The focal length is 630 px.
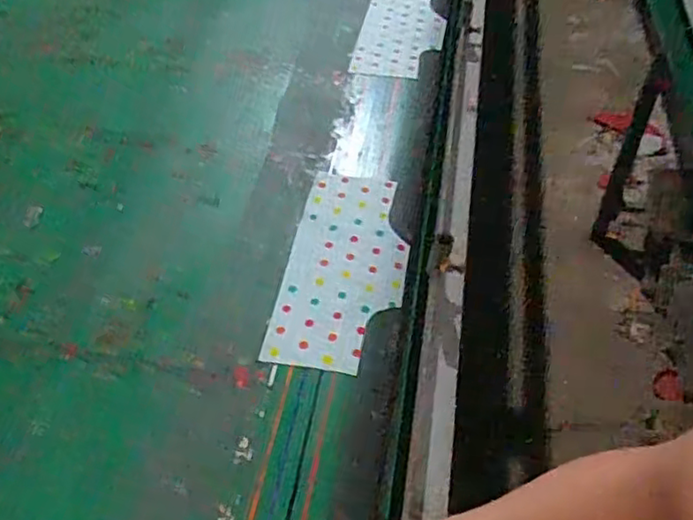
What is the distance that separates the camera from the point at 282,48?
106.5 centimetres

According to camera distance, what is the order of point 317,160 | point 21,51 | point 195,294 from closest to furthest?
1. point 195,294
2. point 317,160
3. point 21,51

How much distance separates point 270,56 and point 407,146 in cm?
33.9

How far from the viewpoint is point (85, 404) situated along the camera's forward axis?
620mm

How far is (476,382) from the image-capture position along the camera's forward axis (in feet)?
2.144

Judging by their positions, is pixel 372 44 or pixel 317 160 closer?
pixel 317 160

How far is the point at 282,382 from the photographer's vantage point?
63.9cm

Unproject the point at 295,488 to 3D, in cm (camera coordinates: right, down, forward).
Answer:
(-4.6, 20.6, 57.3)

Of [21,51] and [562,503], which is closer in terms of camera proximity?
[562,503]

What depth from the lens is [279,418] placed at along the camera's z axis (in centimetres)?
61.4

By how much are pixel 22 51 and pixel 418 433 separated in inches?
47.74

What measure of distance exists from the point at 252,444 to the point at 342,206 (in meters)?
0.316

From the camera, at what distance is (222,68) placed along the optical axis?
99.4cm

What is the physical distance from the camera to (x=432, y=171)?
2.718 feet

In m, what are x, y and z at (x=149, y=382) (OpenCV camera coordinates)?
(-0.199, 0.124, 0.638)

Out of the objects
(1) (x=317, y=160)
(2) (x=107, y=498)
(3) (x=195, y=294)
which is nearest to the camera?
(2) (x=107, y=498)

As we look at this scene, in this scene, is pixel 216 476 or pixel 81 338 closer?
pixel 216 476

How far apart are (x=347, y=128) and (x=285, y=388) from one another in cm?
39.4

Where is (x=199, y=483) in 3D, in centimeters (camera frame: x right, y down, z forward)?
(-13.3, 20.3, 57.5)

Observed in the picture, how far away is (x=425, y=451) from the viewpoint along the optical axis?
0.604 m

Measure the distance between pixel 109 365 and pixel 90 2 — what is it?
0.947 metres

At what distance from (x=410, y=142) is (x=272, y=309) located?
1.028 feet

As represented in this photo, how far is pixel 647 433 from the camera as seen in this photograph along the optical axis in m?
0.626
